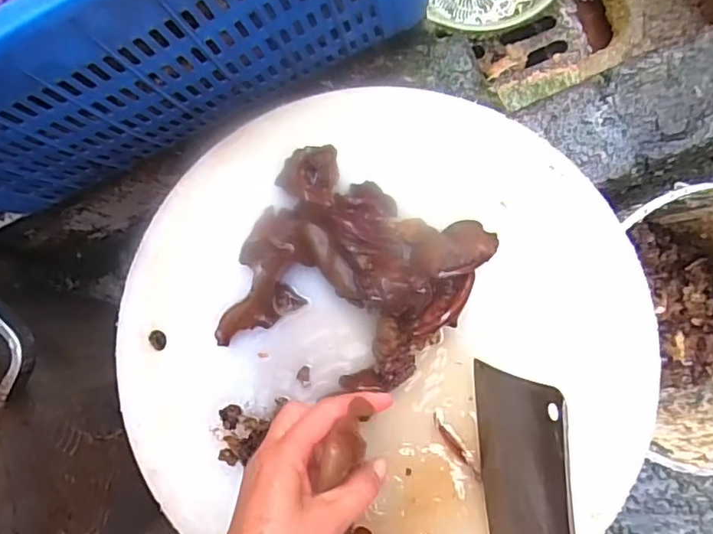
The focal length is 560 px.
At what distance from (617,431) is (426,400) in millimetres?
137

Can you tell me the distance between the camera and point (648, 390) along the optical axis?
40.3 cm

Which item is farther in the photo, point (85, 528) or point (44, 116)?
point (85, 528)

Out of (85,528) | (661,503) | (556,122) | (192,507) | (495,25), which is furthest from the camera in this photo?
(495,25)

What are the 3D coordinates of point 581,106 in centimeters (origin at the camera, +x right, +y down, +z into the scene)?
(24.2, -17.3, 61.0)

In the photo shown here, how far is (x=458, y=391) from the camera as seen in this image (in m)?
0.427

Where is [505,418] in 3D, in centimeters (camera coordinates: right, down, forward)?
(10.2, 10.4, 38.3)

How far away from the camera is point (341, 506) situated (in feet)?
1.008

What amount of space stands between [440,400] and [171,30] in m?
0.344

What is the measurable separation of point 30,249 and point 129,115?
13.44 inches

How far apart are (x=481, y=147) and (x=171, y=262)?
0.267 metres

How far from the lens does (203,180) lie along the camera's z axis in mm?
460

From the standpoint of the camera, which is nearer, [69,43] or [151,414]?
[69,43]

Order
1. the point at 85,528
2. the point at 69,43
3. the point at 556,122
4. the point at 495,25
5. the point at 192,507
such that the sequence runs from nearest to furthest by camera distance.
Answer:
the point at 69,43 → the point at 192,507 → the point at 85,528 → the point at 556,122 → the point at 495,25

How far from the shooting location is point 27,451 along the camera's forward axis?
47.4 cm

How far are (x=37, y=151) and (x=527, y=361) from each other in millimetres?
455

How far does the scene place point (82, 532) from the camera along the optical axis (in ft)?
1.752

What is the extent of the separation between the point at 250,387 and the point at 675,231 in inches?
26.96

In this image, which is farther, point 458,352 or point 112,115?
point 112,115

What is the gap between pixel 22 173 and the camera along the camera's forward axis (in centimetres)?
52.6

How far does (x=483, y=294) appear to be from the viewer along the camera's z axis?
43.2cm

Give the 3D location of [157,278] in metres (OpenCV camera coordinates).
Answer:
(-0.167, 0.010, 0.468)

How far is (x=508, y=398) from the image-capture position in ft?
1.240
